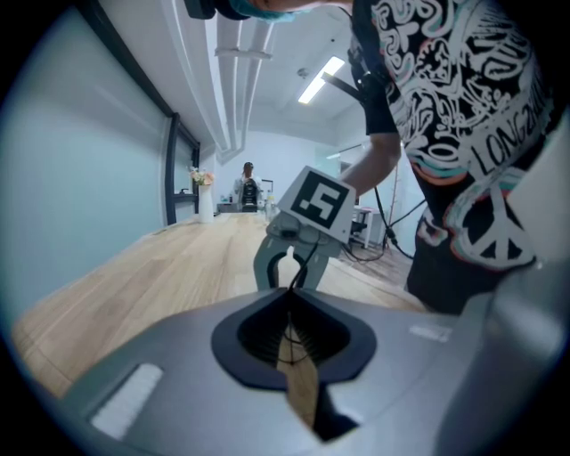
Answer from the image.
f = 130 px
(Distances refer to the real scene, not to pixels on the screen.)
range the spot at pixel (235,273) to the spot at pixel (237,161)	3.43 meters.
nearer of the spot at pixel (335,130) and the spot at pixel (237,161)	The spot at pixel (237,161).
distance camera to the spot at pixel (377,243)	2.63 meters.
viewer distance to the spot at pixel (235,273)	0.28 meters.
